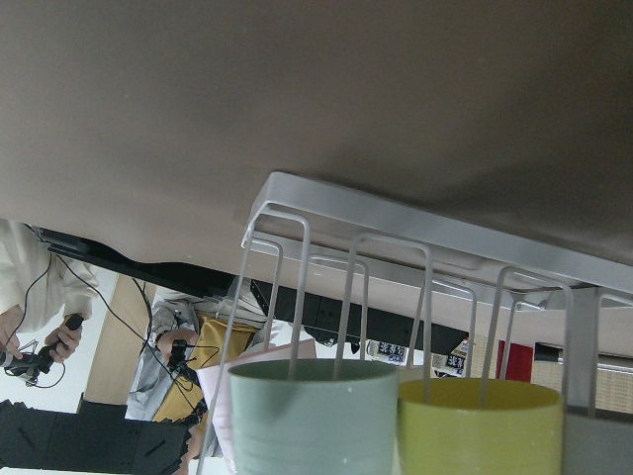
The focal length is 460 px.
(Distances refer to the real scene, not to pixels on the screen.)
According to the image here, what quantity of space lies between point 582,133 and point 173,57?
115mm

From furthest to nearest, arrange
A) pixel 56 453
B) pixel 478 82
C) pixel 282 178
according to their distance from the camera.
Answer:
1. pixel 56 453
2. pixel 282 178
3. pixel 478 82

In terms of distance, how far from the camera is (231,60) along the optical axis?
4.87 inches

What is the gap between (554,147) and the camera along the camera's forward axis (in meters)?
0.14

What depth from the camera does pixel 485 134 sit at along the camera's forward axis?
136 mm

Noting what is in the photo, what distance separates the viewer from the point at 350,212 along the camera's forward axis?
0.20m

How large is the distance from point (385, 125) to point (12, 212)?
1.463ft

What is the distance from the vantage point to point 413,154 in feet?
0.52

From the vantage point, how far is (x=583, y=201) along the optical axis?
170 millimetres

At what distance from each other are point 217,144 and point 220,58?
6.3 cm

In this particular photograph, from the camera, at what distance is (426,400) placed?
0.728ft

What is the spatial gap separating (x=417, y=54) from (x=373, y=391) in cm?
11.9

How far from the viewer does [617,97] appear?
108 mm

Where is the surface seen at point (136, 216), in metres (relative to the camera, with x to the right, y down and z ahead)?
(-0.138, -0.018, 0.354)

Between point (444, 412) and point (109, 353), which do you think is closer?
point (444, 412)

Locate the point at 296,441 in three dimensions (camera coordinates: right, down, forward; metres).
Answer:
(-0.008, 0.073, 0.166)

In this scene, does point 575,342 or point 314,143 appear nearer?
point 314,143

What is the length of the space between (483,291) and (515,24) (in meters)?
0.29

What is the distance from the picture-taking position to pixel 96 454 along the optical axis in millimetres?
1054

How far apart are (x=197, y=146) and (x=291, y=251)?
150 millimetres

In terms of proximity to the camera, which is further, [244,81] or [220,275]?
[220,275]

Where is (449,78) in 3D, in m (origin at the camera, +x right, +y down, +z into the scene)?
(0.033, -0.040, 0.114)

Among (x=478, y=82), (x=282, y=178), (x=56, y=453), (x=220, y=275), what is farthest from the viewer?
(x=56, y=453)
